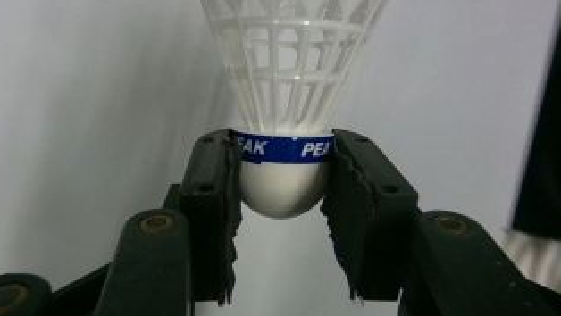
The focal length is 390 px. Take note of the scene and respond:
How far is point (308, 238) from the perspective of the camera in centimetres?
19.0

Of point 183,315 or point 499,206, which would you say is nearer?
point 183,315

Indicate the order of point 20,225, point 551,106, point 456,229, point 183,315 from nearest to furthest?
point 183,315, point 456,229, point 20,225, point 551,106

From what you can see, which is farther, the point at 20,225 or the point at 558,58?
the point at 558,58

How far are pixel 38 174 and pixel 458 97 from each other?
206 millimetres

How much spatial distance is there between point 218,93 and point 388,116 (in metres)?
0.08

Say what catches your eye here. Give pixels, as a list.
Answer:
- shuttlecock (286, 70)

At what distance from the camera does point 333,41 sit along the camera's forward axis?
0.07 m

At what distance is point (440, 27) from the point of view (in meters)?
0.20

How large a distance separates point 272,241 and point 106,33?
12.7cm

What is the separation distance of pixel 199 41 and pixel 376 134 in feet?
0.32

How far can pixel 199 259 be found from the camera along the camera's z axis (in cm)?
7.6

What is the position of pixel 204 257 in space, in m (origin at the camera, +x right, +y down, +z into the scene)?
(-0.015, 0.020, 0.076)

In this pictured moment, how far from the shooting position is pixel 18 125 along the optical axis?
16.8 centimetres

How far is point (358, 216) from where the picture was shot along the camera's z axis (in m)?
0.08

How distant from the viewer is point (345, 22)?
71 millimetres

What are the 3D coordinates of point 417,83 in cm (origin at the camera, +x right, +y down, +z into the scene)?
(6.7, -3.7, 19.8)

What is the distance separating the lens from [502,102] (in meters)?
0.20
